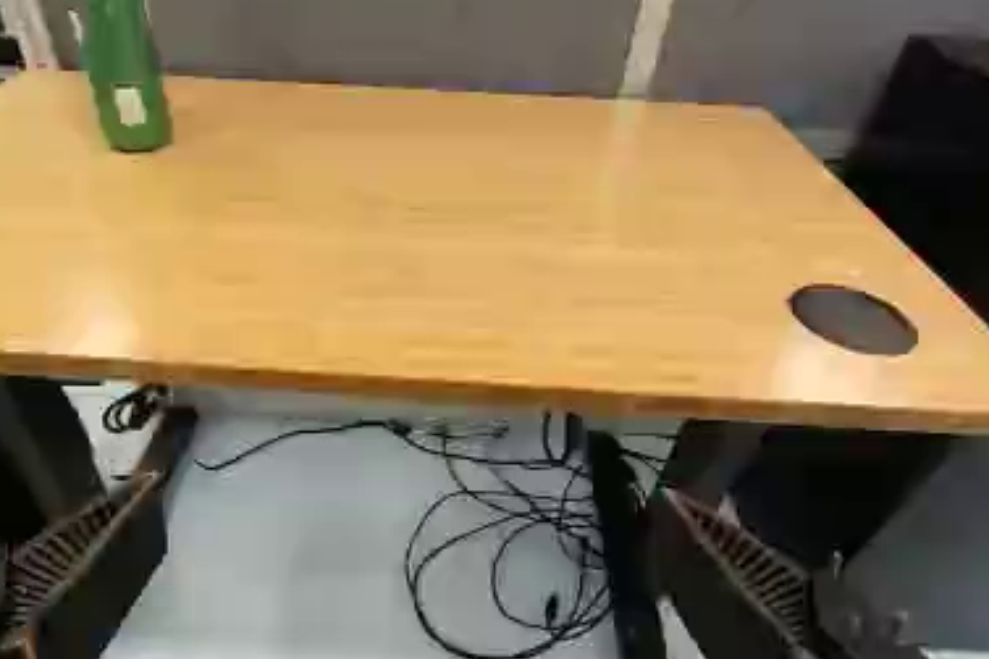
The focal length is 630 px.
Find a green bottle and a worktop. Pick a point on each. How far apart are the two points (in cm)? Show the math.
Green bottle: at (119, 53), depth ≈ 63.2 cm
Worktop: at (410, 242), depth ≈ 57.8 cm
Gap in the image plane ≈ 35.7 cm
Depth gap = 63.2 - 57.8 = 5.4 cm
Distance = √(gap in the image plane² + depth gap²) = √(35.7² + 5.4²) = 36.1 cm
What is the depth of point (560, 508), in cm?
117.0
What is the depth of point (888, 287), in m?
0.542
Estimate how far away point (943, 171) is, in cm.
76.2
